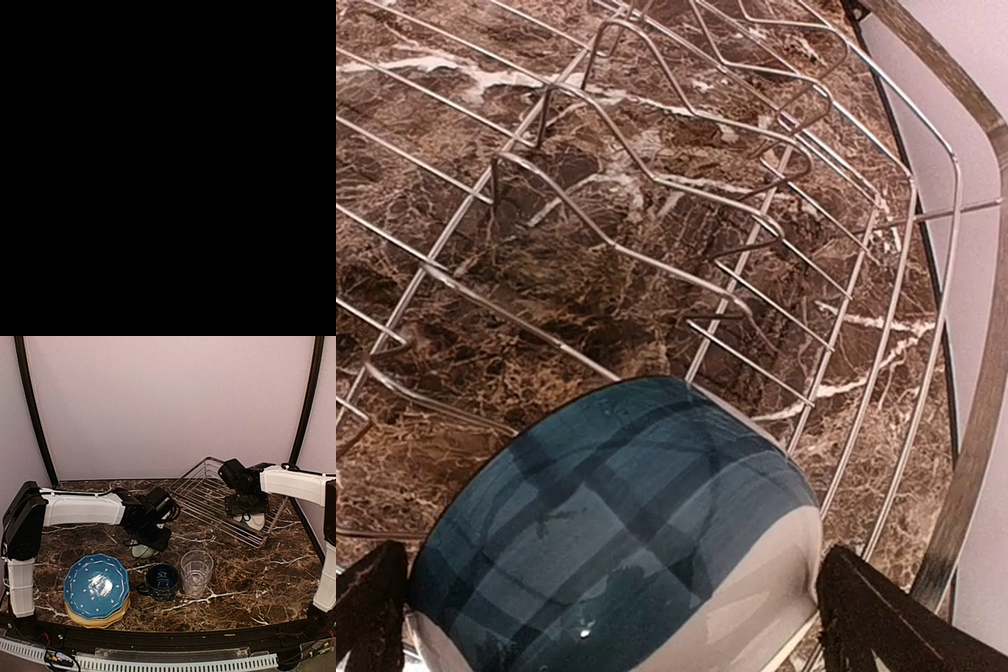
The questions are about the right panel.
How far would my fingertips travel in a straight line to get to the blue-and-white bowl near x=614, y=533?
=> About 3.4cm.
